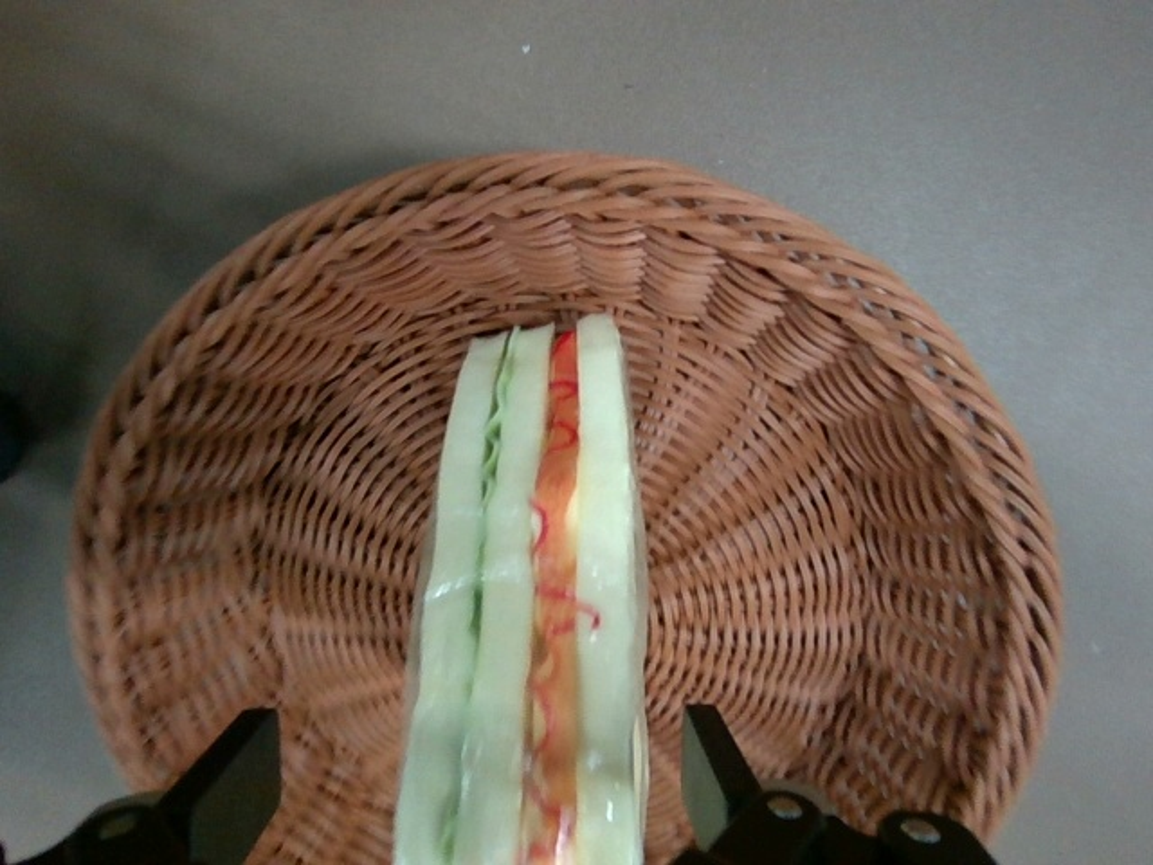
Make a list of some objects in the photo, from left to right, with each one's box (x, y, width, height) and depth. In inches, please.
- brown wicker basket: [70, 153, 991, 712], 8.9 in
- wrapped sandwich: [395, 315, 252, 550], 5.5 in

